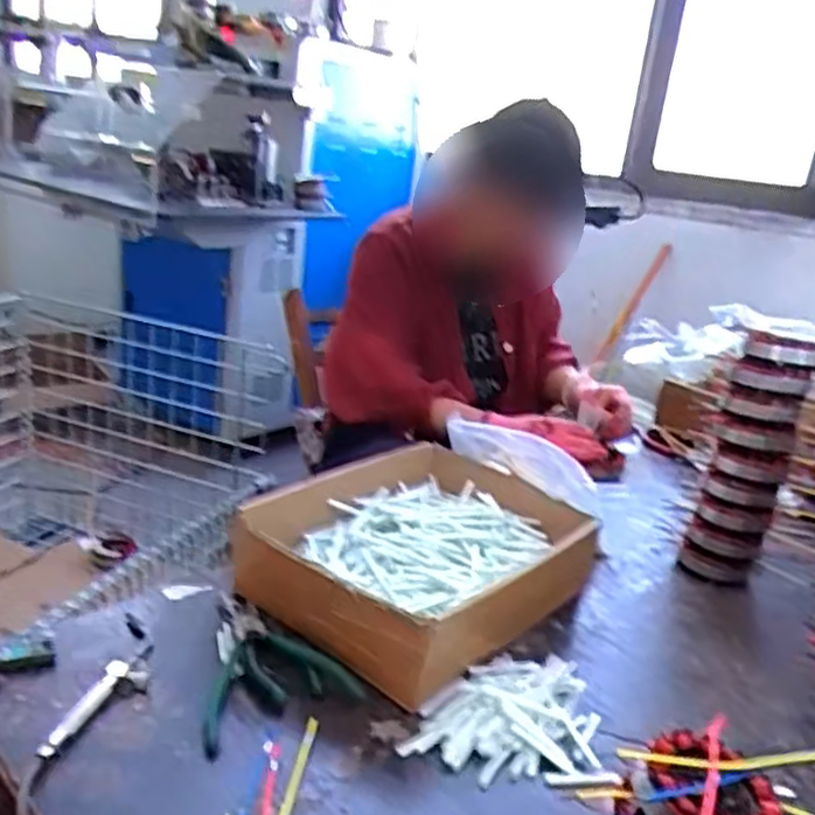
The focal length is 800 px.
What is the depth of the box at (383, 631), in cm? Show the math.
Edges: (234, 586), (598, 531)
Actual span ≈ 37.9 cm
Span in the image = √((598 - 234)² + (586 - 531)²) = 368 px
Distance = focal length × actual span / span in the image = 800 × 37.9 / 368 = 82.4 cm
